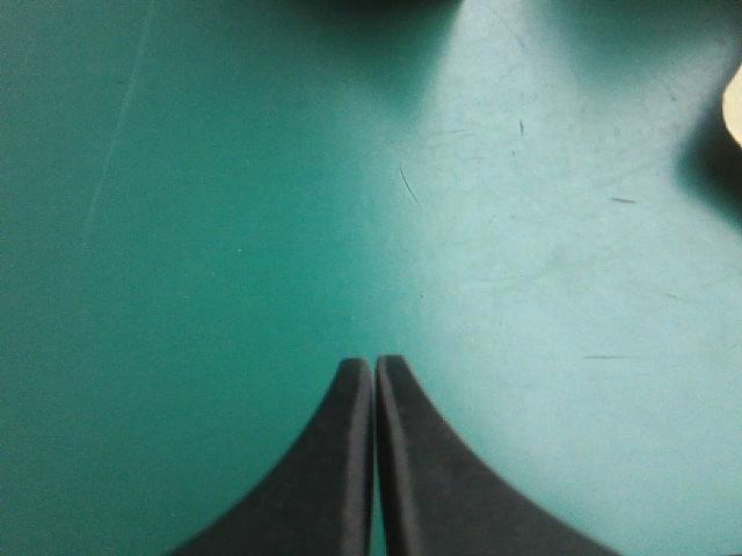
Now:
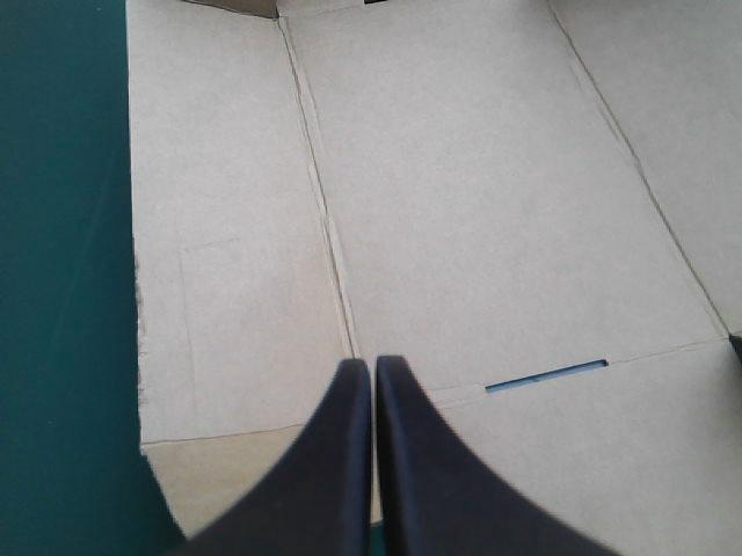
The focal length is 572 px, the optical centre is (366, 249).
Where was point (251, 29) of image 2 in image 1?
out of view
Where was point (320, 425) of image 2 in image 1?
on the gripper
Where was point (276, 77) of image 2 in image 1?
out of view
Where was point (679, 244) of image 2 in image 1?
out of view
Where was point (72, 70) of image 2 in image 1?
out of view
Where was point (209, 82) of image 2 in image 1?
out of view
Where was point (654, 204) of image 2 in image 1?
out of view
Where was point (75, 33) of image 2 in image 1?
out of view
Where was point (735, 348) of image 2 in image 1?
out of view
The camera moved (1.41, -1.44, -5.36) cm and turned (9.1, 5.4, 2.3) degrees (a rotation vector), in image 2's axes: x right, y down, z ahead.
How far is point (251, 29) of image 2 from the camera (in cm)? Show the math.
In image 1: out of view, so can't triangulate
Estimated depth ≈ 38.3 cm
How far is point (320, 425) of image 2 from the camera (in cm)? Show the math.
In image 1: it moves with the camera, so can't triangulate
Estimated depth ≈ 8.9 cm
